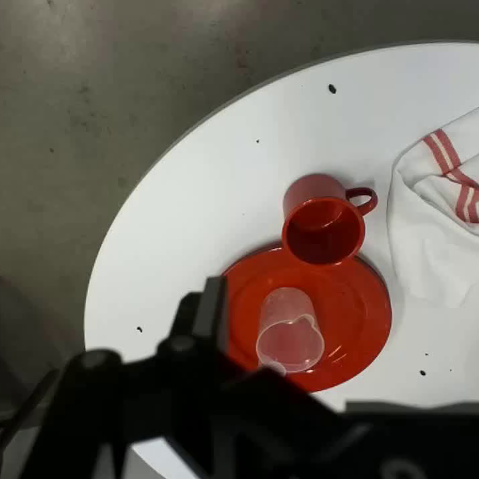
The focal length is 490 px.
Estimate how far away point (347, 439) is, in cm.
8.0
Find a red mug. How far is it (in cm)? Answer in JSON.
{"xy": [325, 224], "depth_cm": 62.1}
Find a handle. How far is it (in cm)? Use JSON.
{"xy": [361, 191], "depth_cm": 59.3}
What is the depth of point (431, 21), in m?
1.300
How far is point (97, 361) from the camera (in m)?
0.104
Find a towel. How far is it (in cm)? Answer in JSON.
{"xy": [461, 189], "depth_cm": 57.5}
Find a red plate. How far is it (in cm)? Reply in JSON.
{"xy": [345, 287], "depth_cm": 66.0}
